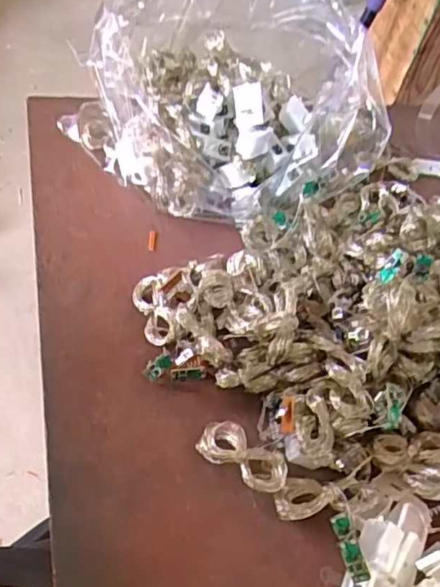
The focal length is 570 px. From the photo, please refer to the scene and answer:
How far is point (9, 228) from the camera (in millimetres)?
1518

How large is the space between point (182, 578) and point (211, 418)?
10.4 cm

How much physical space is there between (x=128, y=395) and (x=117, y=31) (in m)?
0.264

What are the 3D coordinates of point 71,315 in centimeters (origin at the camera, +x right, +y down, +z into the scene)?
(-10.7, 1.7, 40.1)

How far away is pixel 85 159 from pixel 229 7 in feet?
0.548

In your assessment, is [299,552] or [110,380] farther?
[110,380]

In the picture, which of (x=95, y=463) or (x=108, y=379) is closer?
(x=95, y=463)

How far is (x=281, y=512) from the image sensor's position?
1.036 feet

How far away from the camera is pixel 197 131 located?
465 millimetres

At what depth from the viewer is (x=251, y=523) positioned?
12.38 inches

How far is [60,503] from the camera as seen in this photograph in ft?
0.989

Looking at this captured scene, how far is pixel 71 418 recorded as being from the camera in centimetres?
33.8

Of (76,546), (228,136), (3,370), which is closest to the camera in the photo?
(76,546)

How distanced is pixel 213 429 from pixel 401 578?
0.135 meters

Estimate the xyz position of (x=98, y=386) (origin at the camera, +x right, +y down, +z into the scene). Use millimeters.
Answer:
(-80, 61, 358)

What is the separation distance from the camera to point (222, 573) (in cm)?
29.0

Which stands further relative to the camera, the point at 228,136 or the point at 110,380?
the point at 228,136

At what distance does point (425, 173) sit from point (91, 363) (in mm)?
399

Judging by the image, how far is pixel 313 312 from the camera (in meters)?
0.418

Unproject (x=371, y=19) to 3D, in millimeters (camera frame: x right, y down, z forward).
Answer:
(292, -522, 1244)

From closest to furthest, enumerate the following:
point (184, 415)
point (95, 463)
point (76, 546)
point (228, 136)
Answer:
point (76, 546) → point (95, 463) → point (184, 415) → point (228, 136)

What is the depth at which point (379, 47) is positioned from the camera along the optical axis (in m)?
1.315

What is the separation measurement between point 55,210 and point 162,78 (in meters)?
0.134
